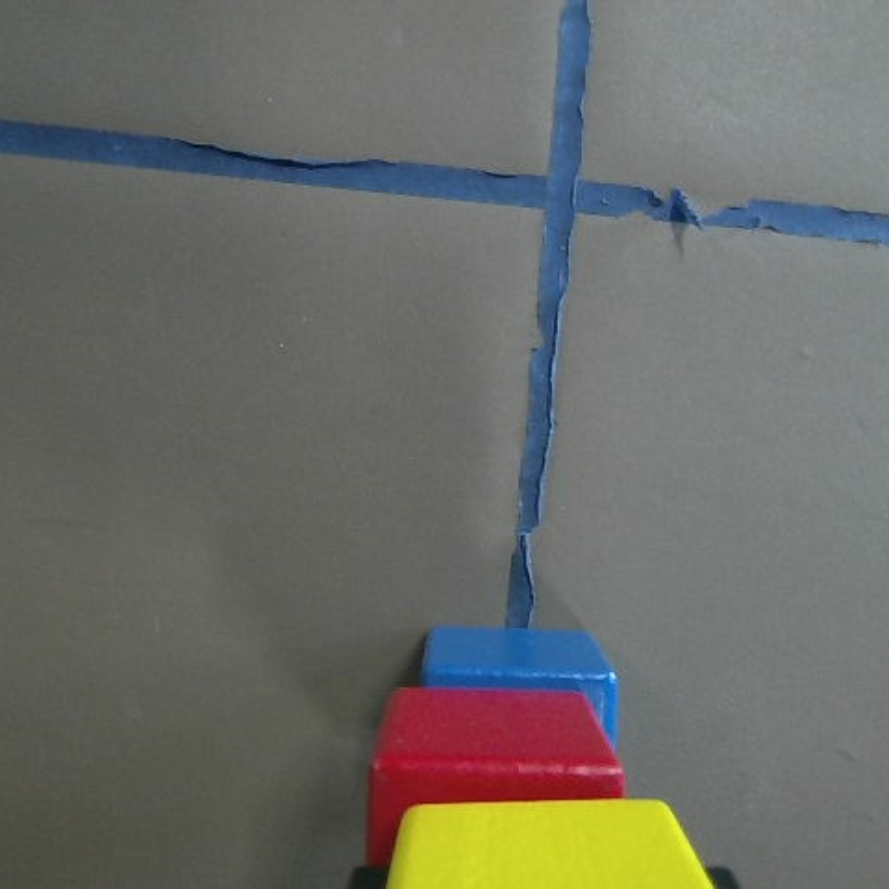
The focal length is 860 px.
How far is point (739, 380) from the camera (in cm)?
26.5
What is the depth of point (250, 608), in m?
0.26
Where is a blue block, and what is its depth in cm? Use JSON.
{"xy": [463, 656], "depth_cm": 22.8}
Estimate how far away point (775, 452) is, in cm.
26.6
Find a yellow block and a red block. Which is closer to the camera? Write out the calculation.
Yellow block: pixel (562, 843), depth ≈ 14.2 cm
Red block: pixel (454, 745), depth ≈ 17.8 cm
Compare the depths: 14.2 < 17.8
Closer to the camera: yellow block
